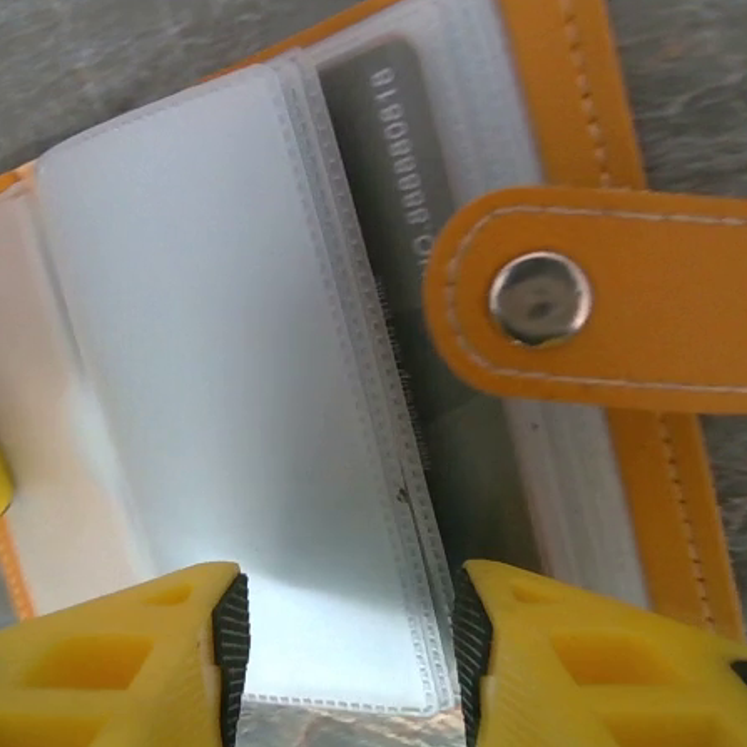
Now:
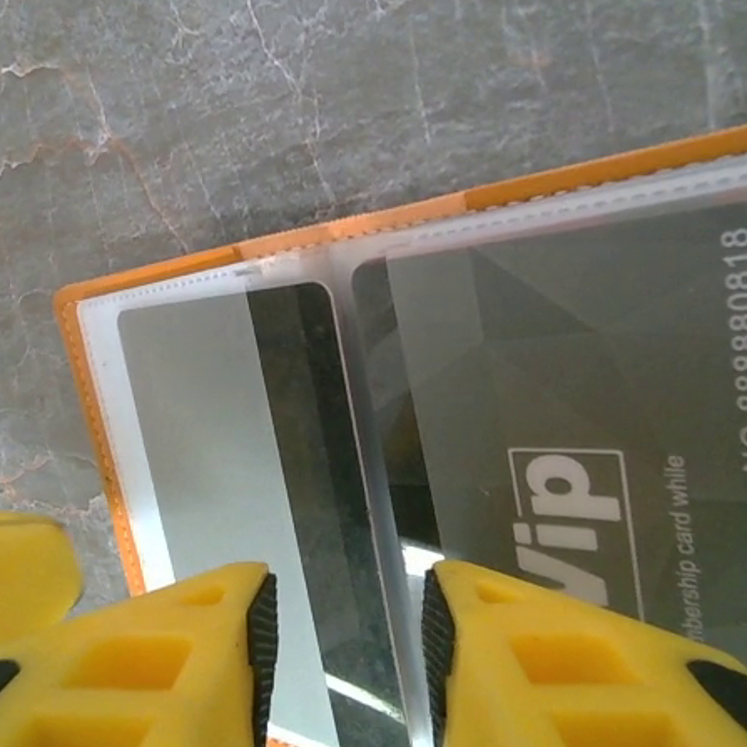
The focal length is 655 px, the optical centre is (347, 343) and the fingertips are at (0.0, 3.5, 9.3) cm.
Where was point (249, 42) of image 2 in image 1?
out of view
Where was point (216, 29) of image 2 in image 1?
out of view
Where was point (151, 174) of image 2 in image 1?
out of view
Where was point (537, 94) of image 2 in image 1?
[258, 7]
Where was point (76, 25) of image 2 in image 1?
out of view
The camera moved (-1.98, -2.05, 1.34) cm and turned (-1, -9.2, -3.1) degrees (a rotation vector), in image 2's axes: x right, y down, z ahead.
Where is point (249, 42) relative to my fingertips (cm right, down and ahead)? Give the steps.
In image 1: out of view, so can't triangulate
Depth ≈ 11.1 cm
Right of the camera = (x - centre x) × depth / focal length = (249 - 347) × 11.1 / 655 = -1.7 cm
Down from the camera = (y - centre y) × depth / focal length = (42 - 343) × 11.1 / 655 = -5.1 cm
From the fingertips = (right, down, depth) - fingertips = (-1.7, -5.1, 11.1) - (0.0, 3.5, 9.3) = (-1.7, -8.6, 1.8) cm
Between the fingers? no
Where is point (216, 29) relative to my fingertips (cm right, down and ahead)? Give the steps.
In image 1: out of view, so can't triangulate
Depth ≈ 11.4 cm
Right of the camera = (x - centre x) × depth / focal length = (216 - 347) × 11.4 / 655 = -2.3 cm
Down from the camera = (y - centre y) × depth / focal length = (29 - 343) × 11.4 / 655 = -5.5 cm
From the fingertips = (right, down, depth) - fingertips = (-2.3, -5.5, 11.4) - (0.0, 3.5, 9.3) = (-2.3, -9.0, 2.1) cm
Between the fingers? no
